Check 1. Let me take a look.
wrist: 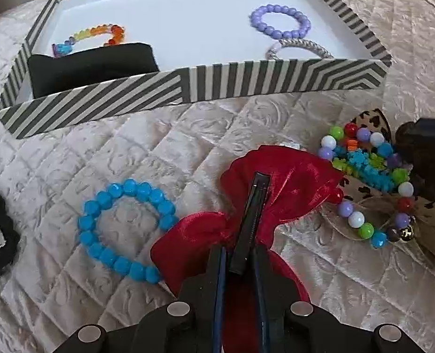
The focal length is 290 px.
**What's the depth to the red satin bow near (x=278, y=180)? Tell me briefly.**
Approximately 14.6 centimetres.

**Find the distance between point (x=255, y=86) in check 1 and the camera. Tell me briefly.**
The camera is 21.0 centimetres from point (x=255, y=86) in check 1.

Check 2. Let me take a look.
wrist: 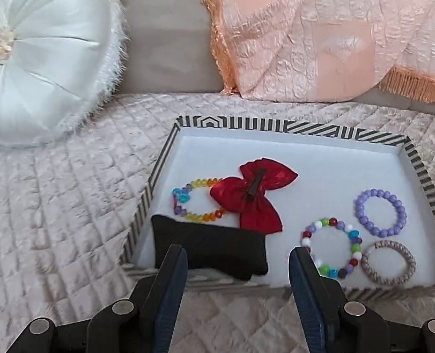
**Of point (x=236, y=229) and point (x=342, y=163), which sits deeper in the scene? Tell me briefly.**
Point (x=342, y=163) sits farther back.

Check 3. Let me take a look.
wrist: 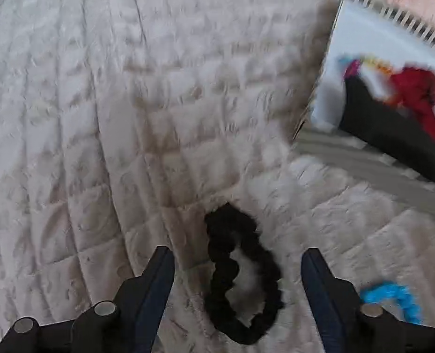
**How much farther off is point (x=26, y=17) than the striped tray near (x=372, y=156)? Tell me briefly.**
8.3 centimetres more distance.

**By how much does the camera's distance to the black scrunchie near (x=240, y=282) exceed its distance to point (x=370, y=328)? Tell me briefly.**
The black scrunchie near (x=240, y=282) is 9.0 centimetres farther back.

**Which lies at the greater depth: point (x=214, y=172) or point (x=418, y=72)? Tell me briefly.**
Point (x=418, y=72) is the farther one.

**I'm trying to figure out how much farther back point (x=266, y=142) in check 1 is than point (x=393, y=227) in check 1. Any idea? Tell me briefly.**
The gap is 5.4 centimetres.

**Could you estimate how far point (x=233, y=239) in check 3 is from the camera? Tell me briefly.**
That's 16.0 centimetres.

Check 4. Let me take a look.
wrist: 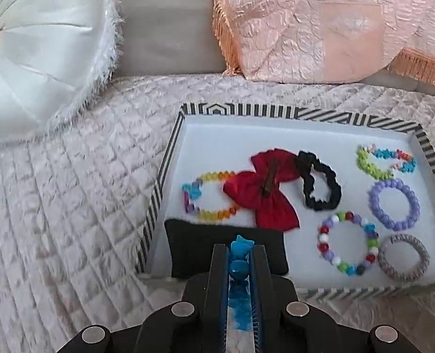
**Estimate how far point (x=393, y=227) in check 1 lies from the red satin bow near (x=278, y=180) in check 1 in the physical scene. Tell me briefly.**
Best guess: 7.4 centimetres.

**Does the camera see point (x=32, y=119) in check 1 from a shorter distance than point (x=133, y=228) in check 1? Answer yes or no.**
no

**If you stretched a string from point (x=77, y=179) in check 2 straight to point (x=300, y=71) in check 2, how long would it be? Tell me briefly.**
About 39.1 centimetres, straight-line.

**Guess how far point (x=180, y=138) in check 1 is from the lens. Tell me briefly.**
Depth: 19.8 centimetres.

